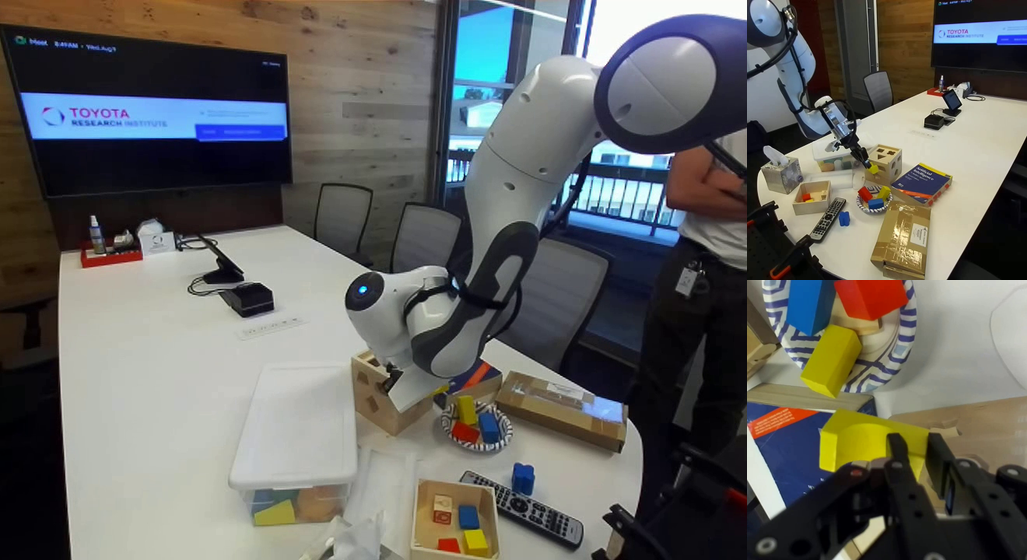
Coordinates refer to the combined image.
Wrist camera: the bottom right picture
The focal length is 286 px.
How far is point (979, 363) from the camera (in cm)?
23.6
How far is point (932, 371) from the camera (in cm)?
26.1
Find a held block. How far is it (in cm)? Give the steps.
Pixel: (865, 441)
Opposite edges: (820, 438), (925, 453)
Size in pixels = √((925 - 820)² + (453 - 438)²) = 106 px
True size ≈ 6.4 cm
Depth = focal length · true size / size in pixels = 286 · 6.4 / 106 = 17.3 cm
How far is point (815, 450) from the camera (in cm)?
35.9
